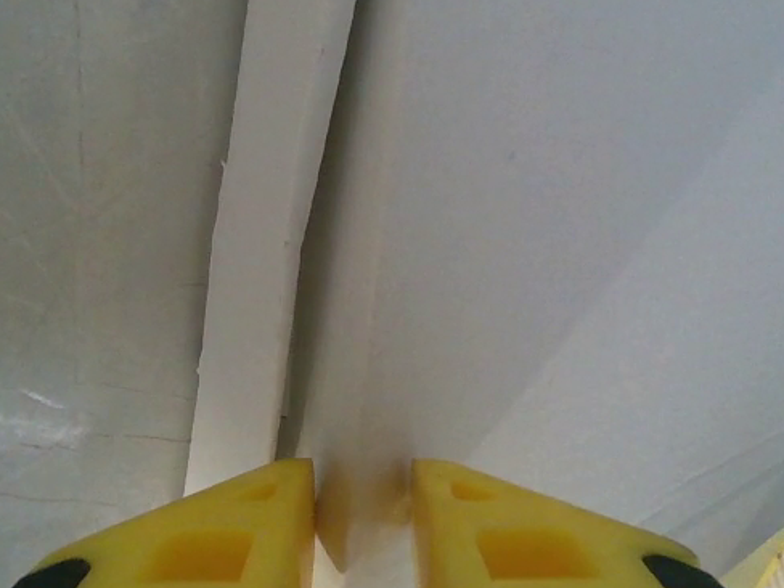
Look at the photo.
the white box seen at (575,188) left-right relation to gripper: Right.
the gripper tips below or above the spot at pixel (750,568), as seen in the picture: Above.
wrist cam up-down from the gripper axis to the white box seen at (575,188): 3.4 cm up.
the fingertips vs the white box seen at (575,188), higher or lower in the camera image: Lower.
